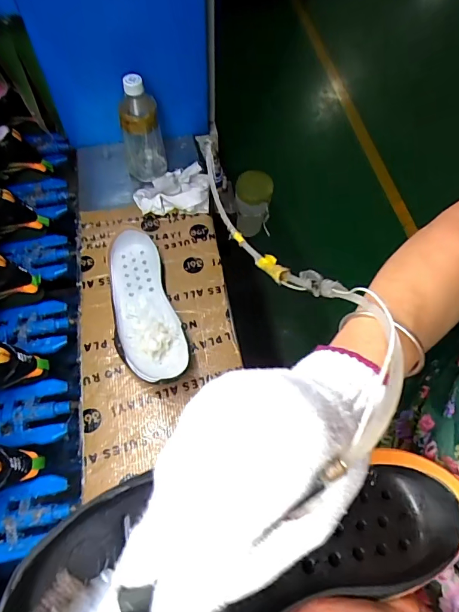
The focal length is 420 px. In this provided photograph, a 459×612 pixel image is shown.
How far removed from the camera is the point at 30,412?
61.1cm

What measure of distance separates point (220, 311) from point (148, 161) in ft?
1.165

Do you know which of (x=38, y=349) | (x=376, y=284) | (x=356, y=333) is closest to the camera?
(x=356, y=333)

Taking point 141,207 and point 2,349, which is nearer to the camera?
point 2,349

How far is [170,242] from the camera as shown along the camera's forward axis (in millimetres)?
726

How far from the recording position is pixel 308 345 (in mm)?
1395

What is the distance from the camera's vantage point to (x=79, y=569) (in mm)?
207

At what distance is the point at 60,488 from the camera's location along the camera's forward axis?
1.877 feet

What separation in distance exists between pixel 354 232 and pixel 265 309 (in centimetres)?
91.5

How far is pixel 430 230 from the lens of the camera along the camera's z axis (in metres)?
0.338

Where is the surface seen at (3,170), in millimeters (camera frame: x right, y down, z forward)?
(-435, -262, 801)

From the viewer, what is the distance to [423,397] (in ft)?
1.123

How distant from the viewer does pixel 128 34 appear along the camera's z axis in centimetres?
77.5

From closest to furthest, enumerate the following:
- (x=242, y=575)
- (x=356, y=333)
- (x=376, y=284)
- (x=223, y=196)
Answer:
(x=242, y=575) → (x=356, y=333) → (x=376, y=284) → (x=223, y=196)

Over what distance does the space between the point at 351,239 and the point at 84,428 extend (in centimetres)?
176.9

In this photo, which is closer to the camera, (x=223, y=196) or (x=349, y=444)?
(x=349, y=444)

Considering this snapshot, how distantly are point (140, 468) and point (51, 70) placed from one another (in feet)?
2.699

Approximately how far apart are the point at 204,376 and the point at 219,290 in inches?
5.94

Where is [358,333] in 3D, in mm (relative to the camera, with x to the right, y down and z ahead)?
(86, 18, 276)

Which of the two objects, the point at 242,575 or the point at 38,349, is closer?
the point at 242,575

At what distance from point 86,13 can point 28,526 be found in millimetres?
836

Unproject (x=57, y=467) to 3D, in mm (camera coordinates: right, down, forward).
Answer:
(-316, 296, 760)

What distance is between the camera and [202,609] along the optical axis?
16.0 cm
